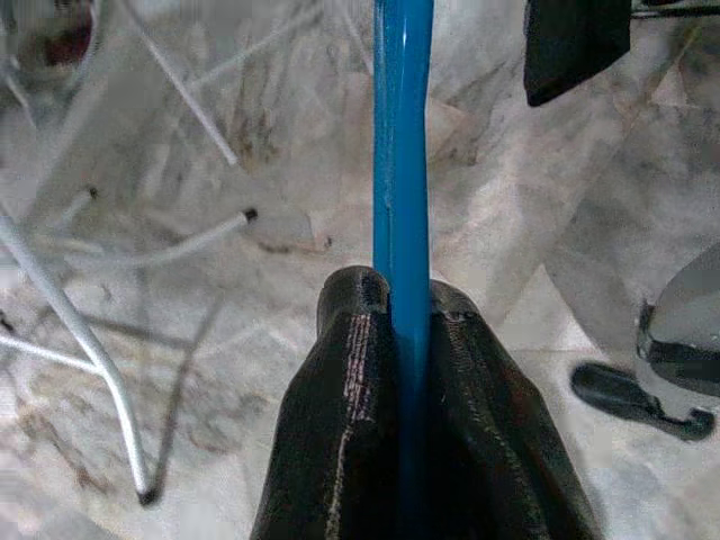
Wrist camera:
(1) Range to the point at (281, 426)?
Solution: 6.0 centimeters or so.
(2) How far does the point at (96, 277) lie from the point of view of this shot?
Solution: 103.2 centimeters.
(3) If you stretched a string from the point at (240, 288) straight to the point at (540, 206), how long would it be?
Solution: I get 60.8 centimeters.
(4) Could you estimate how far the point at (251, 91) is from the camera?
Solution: It's 117.2 centimeters away.
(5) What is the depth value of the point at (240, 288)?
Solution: I'd estimate 92.8 centimeters.
